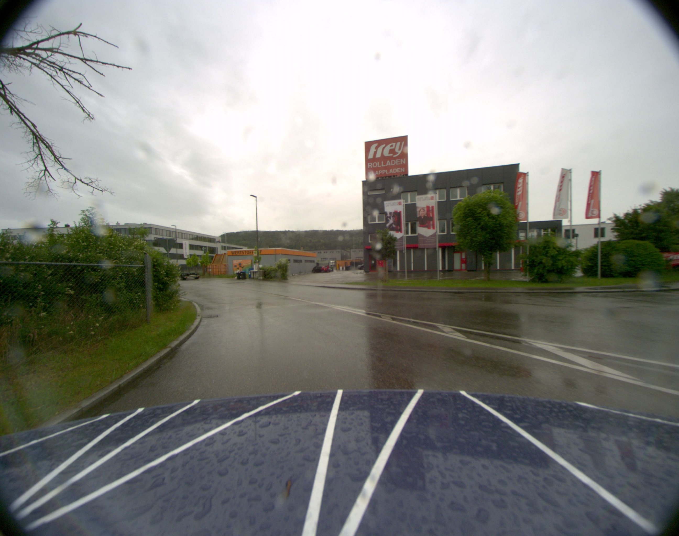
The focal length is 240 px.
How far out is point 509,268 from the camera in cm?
2679

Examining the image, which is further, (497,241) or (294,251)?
(294,251)

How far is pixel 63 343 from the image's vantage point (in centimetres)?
427

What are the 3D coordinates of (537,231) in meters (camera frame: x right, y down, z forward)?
(36.24, -7.17, 43.97)

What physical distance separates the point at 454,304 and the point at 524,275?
9622 mm

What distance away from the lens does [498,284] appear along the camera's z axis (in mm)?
14517

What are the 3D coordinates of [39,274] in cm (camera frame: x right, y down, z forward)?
(-605, 8, 478)

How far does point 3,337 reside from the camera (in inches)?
150

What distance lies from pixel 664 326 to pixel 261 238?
30.4 meters

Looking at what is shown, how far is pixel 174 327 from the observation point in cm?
691

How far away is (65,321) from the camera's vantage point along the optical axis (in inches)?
183

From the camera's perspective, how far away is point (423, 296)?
38.0 ft

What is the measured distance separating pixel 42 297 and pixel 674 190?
2426 inches

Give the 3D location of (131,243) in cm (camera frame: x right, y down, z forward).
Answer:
(-694, -90, 789)

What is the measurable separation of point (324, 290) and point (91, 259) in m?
10.9

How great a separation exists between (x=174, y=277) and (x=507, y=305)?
12.8 meters

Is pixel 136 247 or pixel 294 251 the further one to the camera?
pixel 294 251

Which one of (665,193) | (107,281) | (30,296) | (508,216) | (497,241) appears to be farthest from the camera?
(665,193)

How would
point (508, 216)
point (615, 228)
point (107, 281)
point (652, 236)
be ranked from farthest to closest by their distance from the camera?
point (615, 228) > point (652, 236) > point (508, 216) > point (107, 281)

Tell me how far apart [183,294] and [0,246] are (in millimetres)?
6478

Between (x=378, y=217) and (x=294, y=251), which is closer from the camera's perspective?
(x=378, y=217)

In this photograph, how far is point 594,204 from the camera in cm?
1546

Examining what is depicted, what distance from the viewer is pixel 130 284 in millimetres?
7927
